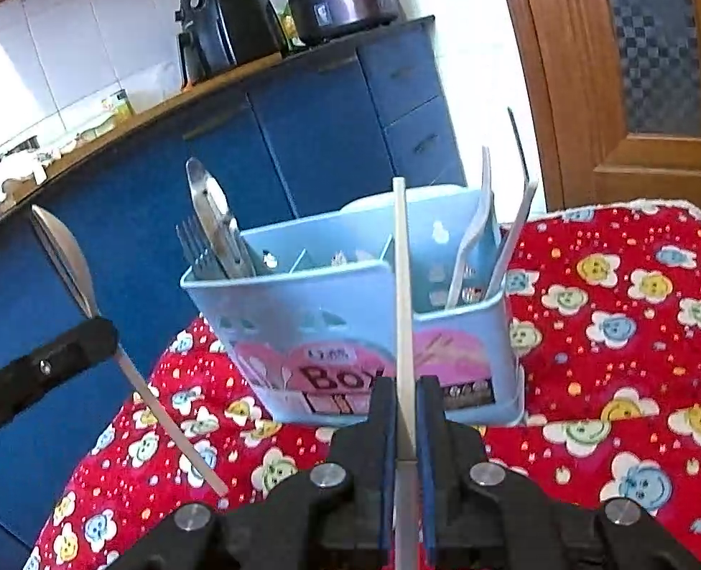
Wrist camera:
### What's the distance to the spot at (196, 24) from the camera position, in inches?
~36.0 in

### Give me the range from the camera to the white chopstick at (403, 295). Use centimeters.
~14.5 cm

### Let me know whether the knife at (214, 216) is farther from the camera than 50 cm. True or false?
False

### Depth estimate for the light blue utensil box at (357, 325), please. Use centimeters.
~23.0 cm

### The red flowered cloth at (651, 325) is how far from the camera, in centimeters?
~27.1 cm

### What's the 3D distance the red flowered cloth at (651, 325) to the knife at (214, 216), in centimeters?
~32.8 cm

